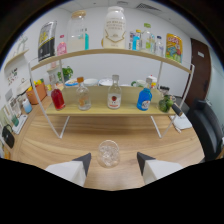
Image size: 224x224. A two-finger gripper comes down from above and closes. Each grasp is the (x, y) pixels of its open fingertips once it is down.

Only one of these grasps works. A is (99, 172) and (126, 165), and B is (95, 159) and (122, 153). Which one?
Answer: B

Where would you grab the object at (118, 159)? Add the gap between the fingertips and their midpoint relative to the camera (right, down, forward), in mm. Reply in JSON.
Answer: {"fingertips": [[95, 155], [122, 155]], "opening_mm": 89, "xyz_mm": [-10, 142, 263]}

